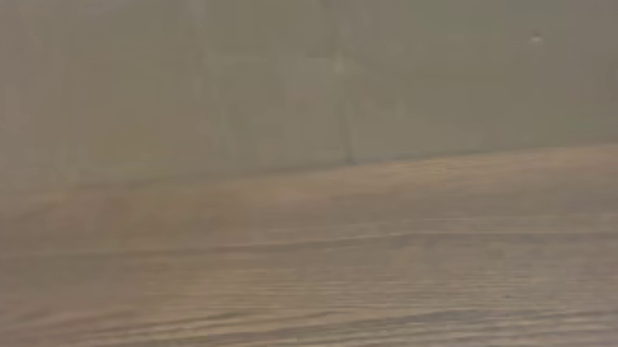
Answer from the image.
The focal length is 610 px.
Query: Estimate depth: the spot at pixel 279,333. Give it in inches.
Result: Close to 16.7 inches.
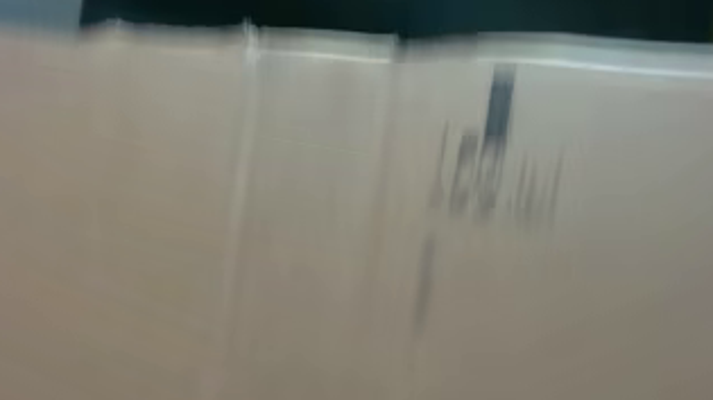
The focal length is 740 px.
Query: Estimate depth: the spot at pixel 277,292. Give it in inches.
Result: Close to 27.1 inches.
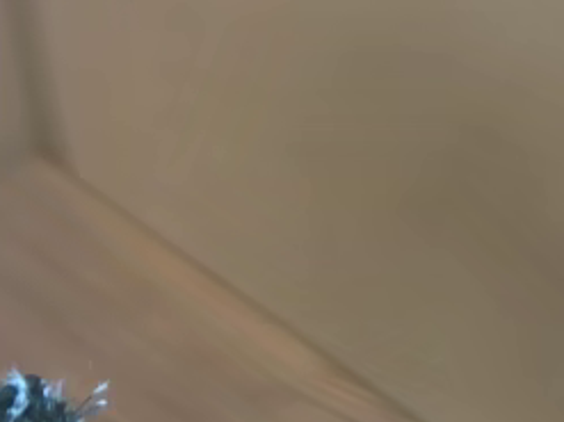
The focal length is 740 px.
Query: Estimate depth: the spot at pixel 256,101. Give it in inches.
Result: Close to 25.1 inches.
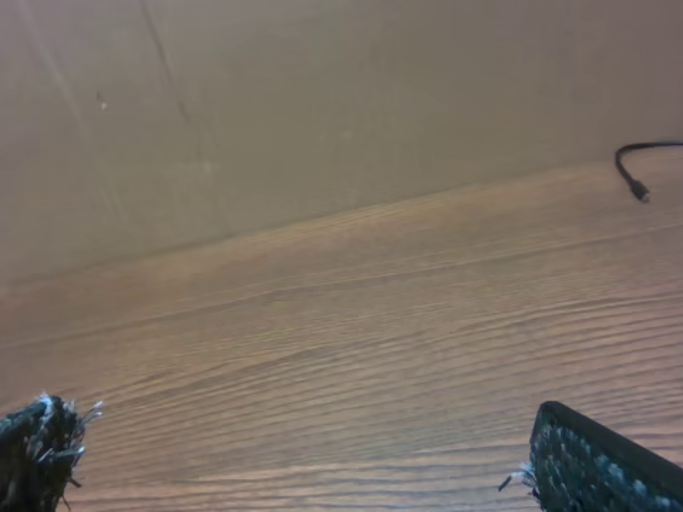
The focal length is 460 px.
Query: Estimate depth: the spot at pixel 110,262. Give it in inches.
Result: Close to 27.1 inches.
